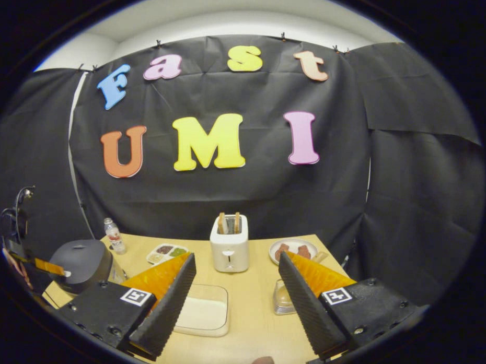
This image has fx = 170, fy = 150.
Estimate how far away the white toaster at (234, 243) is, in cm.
54.7
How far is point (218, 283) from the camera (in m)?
0.491
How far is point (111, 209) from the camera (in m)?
0.821
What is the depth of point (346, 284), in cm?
7.3
